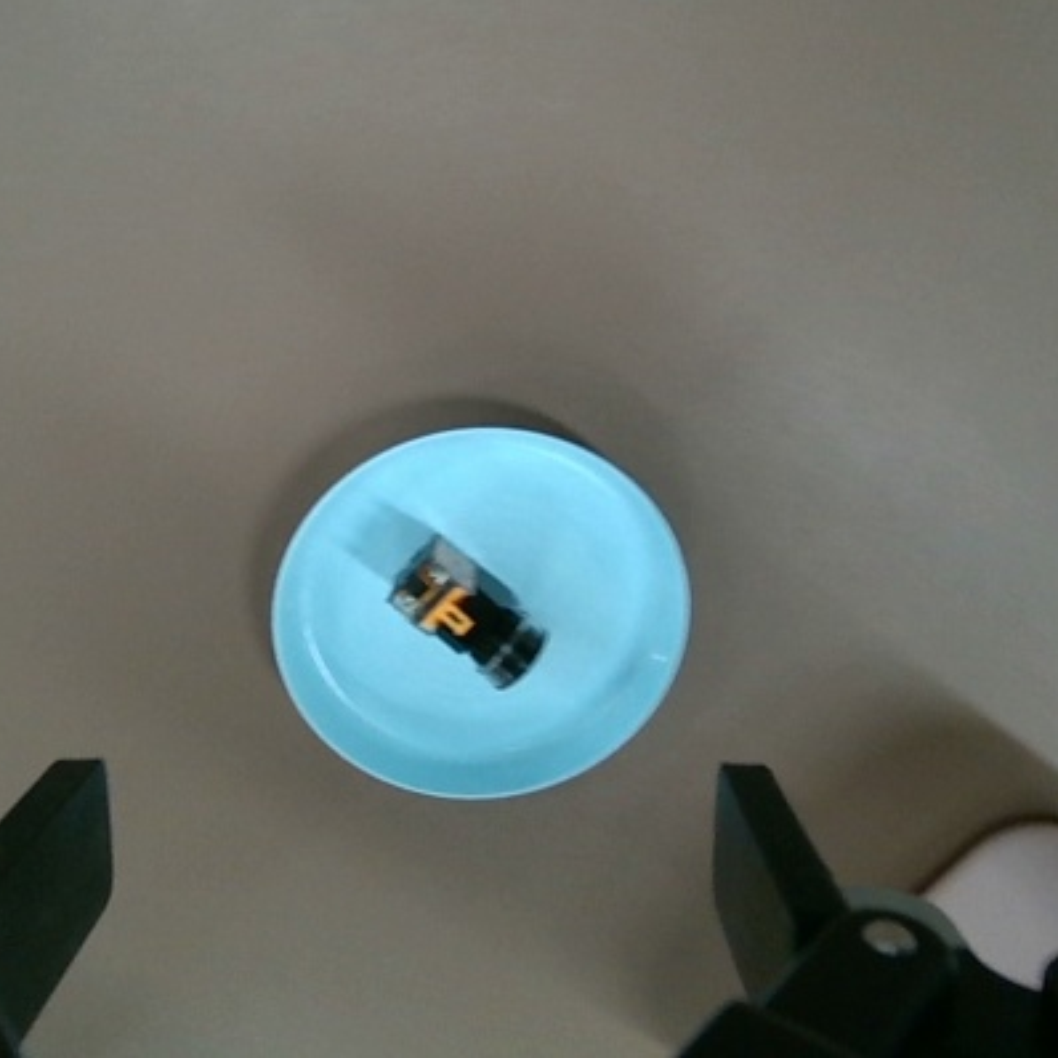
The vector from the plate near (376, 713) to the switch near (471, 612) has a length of 8.9 cm.
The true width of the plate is 19.0 cm.
